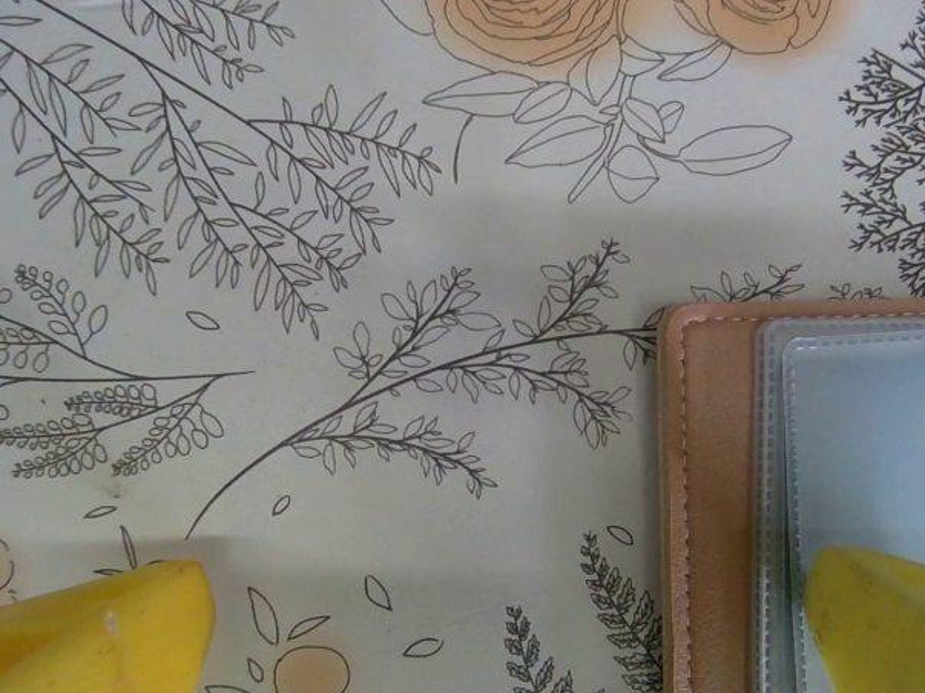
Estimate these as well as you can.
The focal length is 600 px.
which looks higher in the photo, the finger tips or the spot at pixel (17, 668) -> The finger tips.
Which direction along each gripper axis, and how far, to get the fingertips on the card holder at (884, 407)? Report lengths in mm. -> 63 millimetres right, then 22 millimetres up, then 17 millimetres forward.
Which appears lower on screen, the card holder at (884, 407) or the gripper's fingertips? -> The gripper's fingertips.
